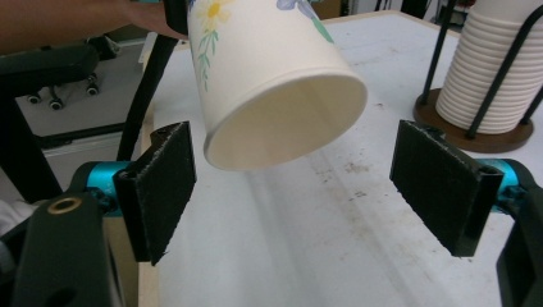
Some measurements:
(1) Which of these is closer to the viewer: the spot at pixel column 409, row 294 or the spot at pixel column 418, row 230?
Solution: spot at pixel column 409, row 294
(2) Quick one: depth of the spot at pixel column 214, row 273? (Unit: m) Leave out the unit.
Solution: 0.187
(3) Compute the depth of the spot at pixel column 32, row 259 in camera coordinates. (Unit: m) Leave out the unit.
Solution: 0.052
(4) Depth estimate for the spot at pixel column 450, row 85, please. (Unit: m) Leave out the unit.
Solution: 0.269
(5) How far does the camera sit from the spot at pixel column 82, row 157? (Unit: m) Leave out the unit.
Solution: 1.321
(6) What's the camera's distance to the spot at pixel column 528, row 33? (Unit: m) Leave out the unit.
Solution: 0.195
(7) The spot at pixel column 32, row 259 to the spot at pixel column 418, row 230, how far? (Unit: m) Leave out the unit.
Solution: 0.215
